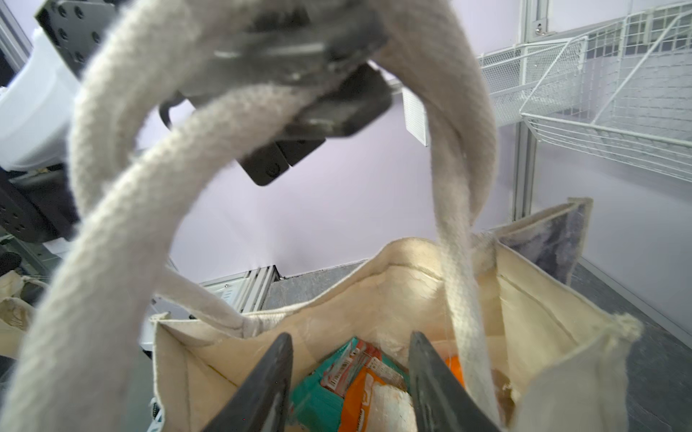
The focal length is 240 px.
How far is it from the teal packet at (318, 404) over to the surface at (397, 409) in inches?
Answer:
3.4 in
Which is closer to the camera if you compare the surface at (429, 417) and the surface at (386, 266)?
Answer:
the surface at (429, 417)
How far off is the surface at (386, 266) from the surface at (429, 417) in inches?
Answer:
6.7 in
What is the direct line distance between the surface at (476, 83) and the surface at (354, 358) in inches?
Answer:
11.6 in
